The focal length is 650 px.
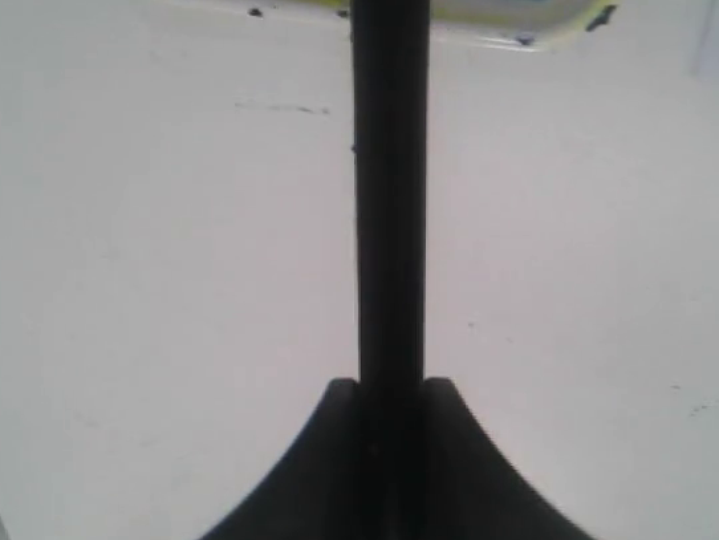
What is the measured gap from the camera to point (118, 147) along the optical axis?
312 mm

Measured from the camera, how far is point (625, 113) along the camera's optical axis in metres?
0.24

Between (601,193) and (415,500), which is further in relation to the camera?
(601,193)

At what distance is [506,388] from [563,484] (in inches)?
2.70

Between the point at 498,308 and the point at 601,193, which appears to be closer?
the point at 601,193

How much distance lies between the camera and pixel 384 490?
10.9 cm

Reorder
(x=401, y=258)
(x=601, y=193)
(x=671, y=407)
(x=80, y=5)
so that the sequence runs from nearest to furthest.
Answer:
(x=401, y=258) → (x=601, y=193) → (x=80, y=5) → (x=671, y=407)

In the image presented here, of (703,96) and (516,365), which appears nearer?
(703,96)

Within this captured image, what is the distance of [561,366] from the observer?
30.4cm

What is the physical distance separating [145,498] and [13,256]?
196 millimetres

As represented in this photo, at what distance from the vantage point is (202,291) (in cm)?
34.6

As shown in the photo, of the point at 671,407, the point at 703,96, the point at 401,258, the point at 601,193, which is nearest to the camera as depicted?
the point at 401,258

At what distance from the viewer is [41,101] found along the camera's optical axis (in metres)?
0.31

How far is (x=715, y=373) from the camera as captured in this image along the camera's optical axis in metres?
0.28

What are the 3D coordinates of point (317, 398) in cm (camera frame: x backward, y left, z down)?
(-36.4, 2.3, 7.1)

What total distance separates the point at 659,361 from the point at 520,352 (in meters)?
0.06

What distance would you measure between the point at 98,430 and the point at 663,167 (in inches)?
14.81

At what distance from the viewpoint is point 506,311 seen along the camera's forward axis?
29.7cm

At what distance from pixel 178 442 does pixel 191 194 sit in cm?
18.5

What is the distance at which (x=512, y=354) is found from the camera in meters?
0.31

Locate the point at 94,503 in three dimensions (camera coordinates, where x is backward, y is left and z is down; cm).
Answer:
(-49.2, 19.2, 16.9)

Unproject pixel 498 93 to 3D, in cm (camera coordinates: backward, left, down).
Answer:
(-24.6, -5.3, -6.7)

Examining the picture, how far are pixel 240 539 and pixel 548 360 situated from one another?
255 millimetres
